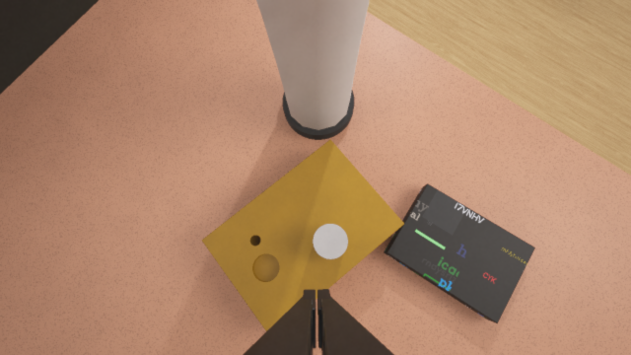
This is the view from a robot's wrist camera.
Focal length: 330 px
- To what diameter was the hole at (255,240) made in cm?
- about 1.1 cm
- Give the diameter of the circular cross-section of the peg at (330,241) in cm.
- about 3.1 cm
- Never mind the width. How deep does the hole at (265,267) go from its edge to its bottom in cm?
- about 0.8 cm
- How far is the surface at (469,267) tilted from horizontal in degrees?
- about 0°
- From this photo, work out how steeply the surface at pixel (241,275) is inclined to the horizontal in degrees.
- about 0°
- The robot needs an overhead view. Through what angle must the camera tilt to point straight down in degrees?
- about 13°
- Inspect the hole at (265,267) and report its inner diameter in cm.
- about 2.7 cm
